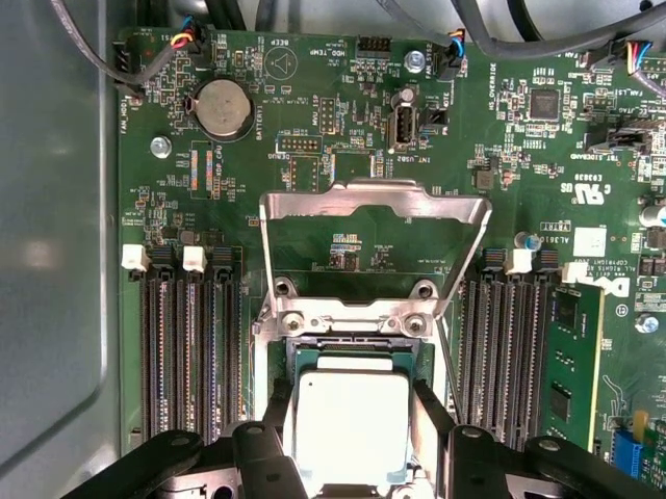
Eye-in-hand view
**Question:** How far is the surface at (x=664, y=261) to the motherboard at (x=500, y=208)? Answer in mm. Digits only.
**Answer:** 73

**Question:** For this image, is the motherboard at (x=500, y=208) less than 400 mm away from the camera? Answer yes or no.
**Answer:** Yes.

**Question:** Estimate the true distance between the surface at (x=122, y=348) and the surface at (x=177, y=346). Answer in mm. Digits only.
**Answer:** 22

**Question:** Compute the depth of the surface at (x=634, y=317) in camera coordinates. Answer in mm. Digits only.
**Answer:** 170

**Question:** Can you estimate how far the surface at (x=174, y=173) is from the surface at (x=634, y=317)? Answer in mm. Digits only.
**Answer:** 196

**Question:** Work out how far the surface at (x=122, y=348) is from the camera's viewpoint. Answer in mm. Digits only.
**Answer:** 160

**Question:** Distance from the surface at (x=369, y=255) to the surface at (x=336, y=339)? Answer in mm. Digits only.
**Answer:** 35

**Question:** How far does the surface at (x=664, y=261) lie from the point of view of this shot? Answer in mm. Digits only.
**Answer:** 168

